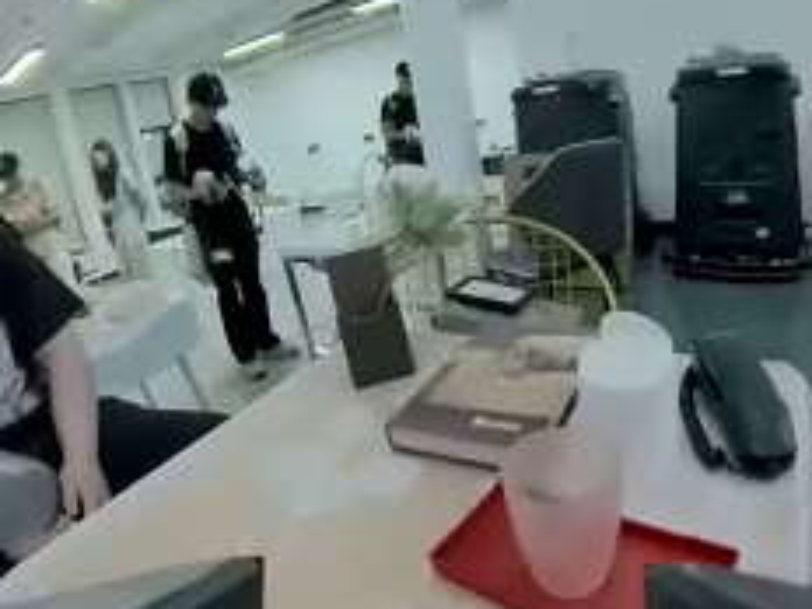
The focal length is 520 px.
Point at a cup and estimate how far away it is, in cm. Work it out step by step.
Pixel: (561, 509)
Opposite edges: (505, 509), (621, 509)
Span in the image = 621 - 505 = 116 px
Physical span: about 7.1 cm
Distance = focal length * physical span / span in the image = 520 * 7.1 / 116 = 31.8 cm
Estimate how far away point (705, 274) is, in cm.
251.4
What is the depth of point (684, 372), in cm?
51.5
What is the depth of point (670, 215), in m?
3.011
